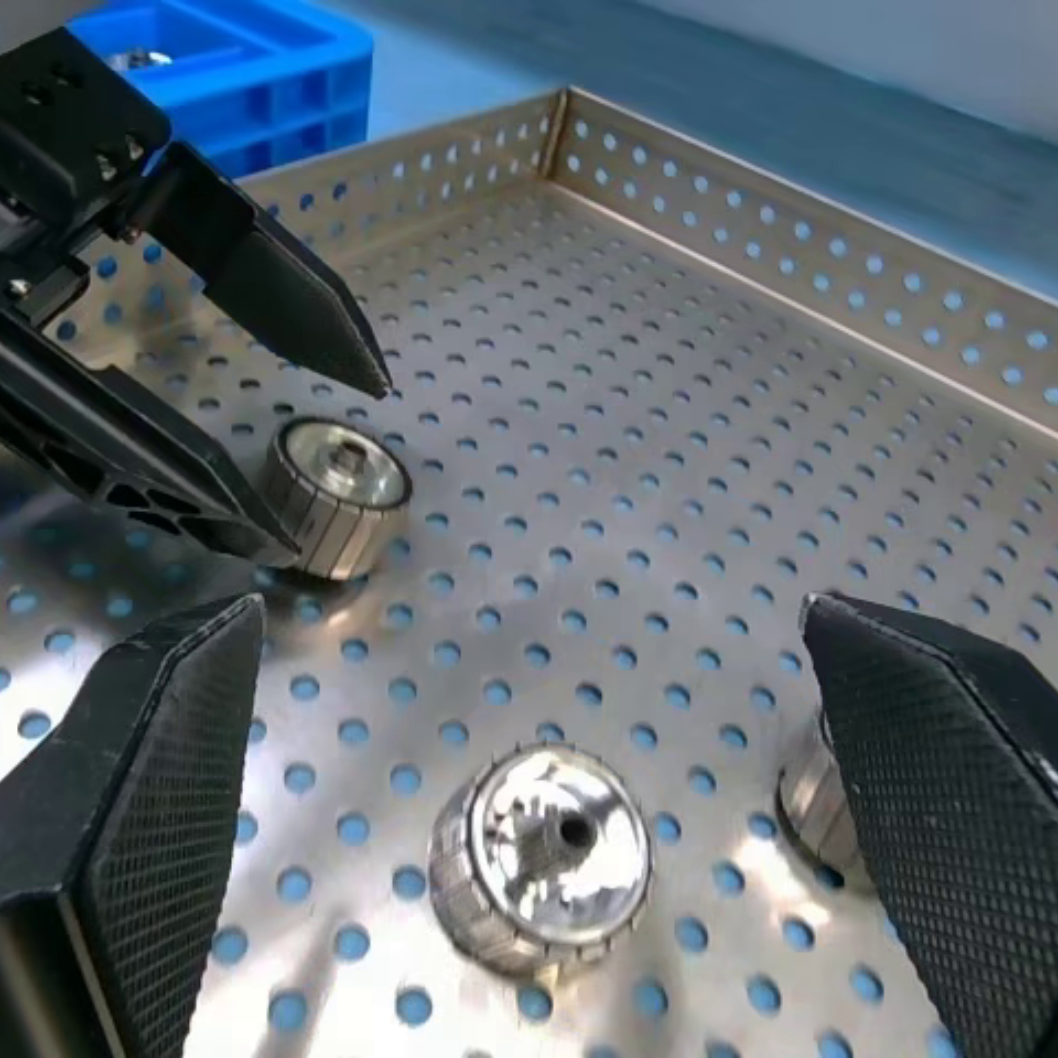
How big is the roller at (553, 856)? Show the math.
Physical size: about 4.1 cm
Edge pixels: (444, 926), (634, 805)
Size in the image = sqrt((634 - 444)^2 + (926 - 805)^2) = 225 px
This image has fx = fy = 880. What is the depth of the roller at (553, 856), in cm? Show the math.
Distance = focal length * physical size / size in the image = 880 * 4.1 / 225 = 16.0 cm
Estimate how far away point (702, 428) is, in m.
0.280
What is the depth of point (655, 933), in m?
0.166
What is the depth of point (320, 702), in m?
0.190
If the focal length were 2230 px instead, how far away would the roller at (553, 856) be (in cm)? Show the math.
Distance = focal length * physical size / size in the image = 2230 * 4.1 / 225 = 40.6 cm
